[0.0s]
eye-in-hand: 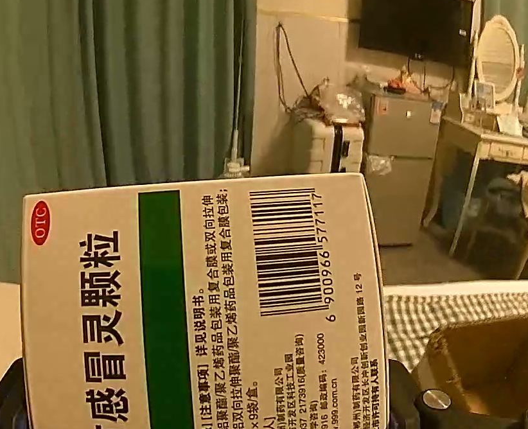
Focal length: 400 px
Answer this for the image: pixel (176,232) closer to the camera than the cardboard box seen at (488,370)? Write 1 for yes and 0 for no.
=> 1
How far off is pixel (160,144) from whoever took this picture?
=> About 2098 millimeters.
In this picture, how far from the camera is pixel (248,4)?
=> The depth is 1798 millimeters.
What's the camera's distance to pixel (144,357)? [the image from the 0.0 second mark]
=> About 68 millimeters.
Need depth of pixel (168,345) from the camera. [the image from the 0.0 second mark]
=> Looks like 68 millimeters.
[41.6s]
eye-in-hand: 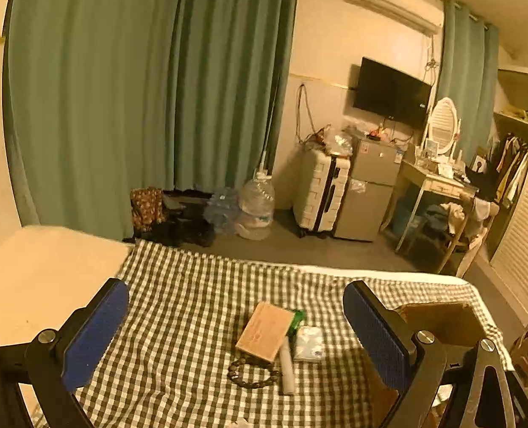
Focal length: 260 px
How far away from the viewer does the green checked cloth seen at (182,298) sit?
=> I'd say 496 millimeters.
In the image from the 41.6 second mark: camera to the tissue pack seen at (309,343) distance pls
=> 440 millimeters, roughly.
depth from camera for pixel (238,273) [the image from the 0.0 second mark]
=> It's 72 millimeters away.
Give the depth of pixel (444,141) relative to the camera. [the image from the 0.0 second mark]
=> Around 2085 millimeters.
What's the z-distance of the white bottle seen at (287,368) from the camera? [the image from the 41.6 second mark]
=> Around 401 millimeters.
